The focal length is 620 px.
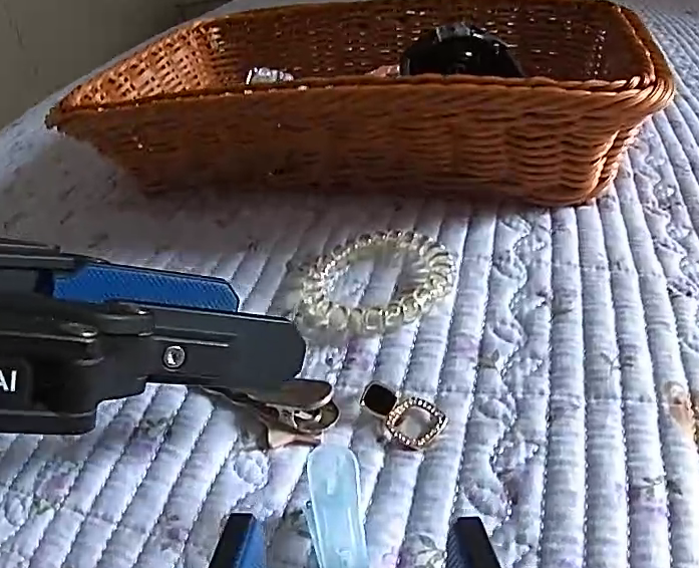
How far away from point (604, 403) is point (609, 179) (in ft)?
0.407

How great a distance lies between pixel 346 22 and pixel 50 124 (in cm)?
19.6

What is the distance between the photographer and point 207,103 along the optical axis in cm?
23.8

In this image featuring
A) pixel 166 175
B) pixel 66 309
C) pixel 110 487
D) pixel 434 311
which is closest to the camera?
pixel 66 309

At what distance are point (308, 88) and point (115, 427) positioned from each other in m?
0.138

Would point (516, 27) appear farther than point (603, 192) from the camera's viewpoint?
Yes

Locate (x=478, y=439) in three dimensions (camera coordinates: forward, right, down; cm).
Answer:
(16.1, 3.5, 4.1)

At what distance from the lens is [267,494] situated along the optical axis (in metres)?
0.156

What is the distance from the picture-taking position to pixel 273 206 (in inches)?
11.10

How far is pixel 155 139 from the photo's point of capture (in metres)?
0.272

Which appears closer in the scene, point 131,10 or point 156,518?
point 156,518

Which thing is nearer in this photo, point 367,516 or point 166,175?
point 367,516

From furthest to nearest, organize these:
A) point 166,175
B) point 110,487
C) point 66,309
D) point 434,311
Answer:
1. point 166,175
2. point 434,311
3. point 110,487
4. point 66,309

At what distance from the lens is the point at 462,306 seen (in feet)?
0.675

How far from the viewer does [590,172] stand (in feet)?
0.765

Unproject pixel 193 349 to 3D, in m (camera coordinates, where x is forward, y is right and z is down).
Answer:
(0.135, -0.035, 0.014)

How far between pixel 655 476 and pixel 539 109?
126 mm

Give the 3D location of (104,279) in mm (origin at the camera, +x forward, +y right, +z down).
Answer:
(179, -75, -3)

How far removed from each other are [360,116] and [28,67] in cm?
138.4

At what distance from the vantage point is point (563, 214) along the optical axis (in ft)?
0.817

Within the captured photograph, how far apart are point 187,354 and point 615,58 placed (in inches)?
10.22

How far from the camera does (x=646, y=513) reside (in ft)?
0.431

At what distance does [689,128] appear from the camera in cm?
32.0
